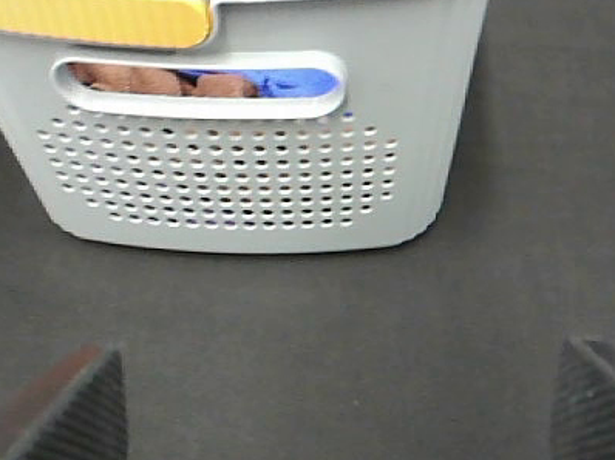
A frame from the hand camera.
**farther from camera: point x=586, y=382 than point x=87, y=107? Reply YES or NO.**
NO

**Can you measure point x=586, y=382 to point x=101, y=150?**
29.4 cm

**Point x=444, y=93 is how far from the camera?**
33.3 cm

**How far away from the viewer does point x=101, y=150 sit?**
36.0 cm

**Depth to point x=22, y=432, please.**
9.1 cm

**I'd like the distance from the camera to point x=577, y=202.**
45.2 cm

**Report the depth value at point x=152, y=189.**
38.2 cm

